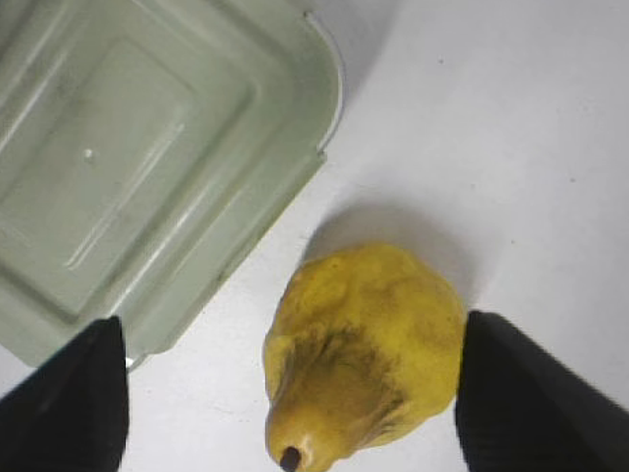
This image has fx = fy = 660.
1. Would moving the gripper 10 cm in its pointing direction leave it still before the pear @ (365, 355)?
no
2. So is the pear @ (365, 355) left of the fingers, or right of them? Reply in plain English.
To reach the pear @ (365, 355), the hand has to go right.
